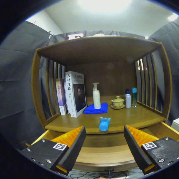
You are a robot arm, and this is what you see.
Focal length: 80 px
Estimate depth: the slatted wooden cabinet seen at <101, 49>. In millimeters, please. 345
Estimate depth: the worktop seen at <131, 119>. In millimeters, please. 300
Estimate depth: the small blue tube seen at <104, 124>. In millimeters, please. 246
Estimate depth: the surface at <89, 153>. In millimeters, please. 231
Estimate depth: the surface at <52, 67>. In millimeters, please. 418
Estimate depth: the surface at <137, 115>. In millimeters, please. 326
